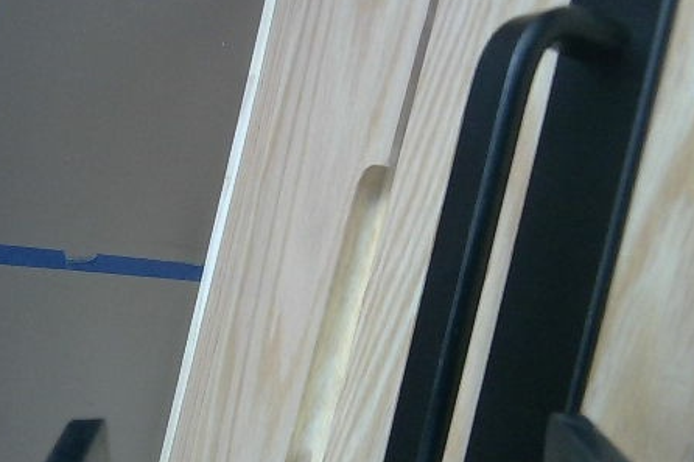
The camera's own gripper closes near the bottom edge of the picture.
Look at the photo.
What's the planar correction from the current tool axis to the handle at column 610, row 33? 6.2 centimeters to the right / 8.7 centimeters up.
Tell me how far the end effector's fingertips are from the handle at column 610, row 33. About 10.9 centimeters.
